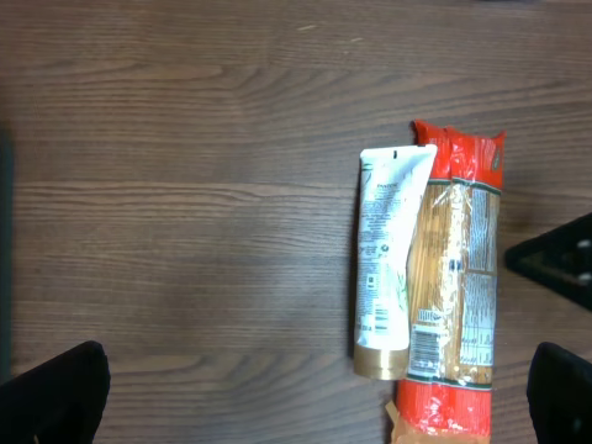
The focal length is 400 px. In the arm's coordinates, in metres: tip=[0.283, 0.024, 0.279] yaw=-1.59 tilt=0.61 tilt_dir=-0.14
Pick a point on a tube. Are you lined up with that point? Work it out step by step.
Tube: at (396, 167)
Spot straight below the gripper: (282, 304)
Error right in the image ≈ 0.102 m
Error up in the image ≈ 0.128 m
Image right, in the arm's axes = (cos(yaw), sin(yaw)) = (cos(-1.59), sin(-1.59)) = (-0.019, -1.000)
Image up, in the arm's axes = (-sin(yaw), cos(yaw)) = (1.000, -0.019)
Move = error right × image right + error up × image up = 0.102 × (-0.019, -1.000) + 0.128 × (1.000, -0.019) = (0.126, -0.104) m
New position = tip + move = (0.283, 0.024) + (0.126, -0.104) = (0.409, -0.080) m
Distance to move = √(0.126² + (-0.104)²) = 0.163 m
Lined up (within 0.02 m)? 0.163 ≥ 0.02, so no
